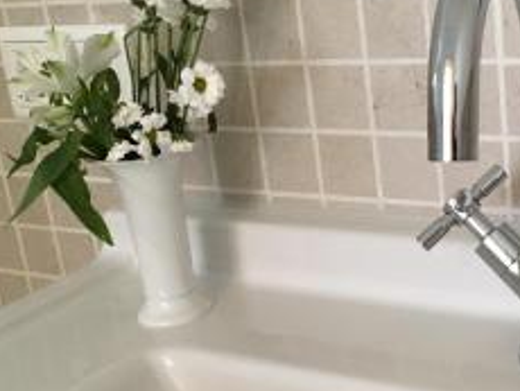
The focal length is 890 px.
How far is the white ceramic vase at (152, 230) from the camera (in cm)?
75.0
